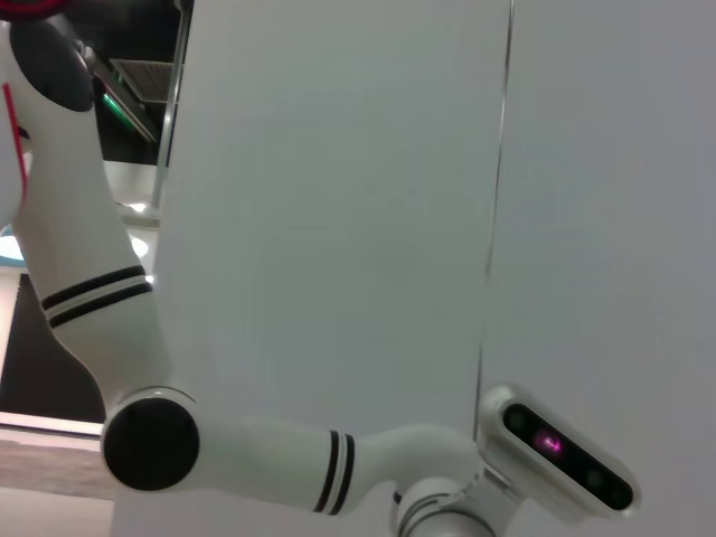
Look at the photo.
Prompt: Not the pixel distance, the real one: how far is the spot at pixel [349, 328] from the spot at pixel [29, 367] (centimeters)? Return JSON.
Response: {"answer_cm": 604.0}

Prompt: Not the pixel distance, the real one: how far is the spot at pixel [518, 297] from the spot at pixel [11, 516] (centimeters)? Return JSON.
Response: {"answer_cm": 491.8}

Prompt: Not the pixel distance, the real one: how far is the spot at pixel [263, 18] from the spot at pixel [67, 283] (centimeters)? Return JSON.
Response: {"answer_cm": 53.7}

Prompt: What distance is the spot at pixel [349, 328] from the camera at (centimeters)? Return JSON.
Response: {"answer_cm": 80.6}

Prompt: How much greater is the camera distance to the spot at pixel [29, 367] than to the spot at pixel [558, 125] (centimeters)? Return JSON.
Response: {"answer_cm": 519.6}

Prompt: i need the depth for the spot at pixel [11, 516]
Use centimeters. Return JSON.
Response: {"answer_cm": 464.4}

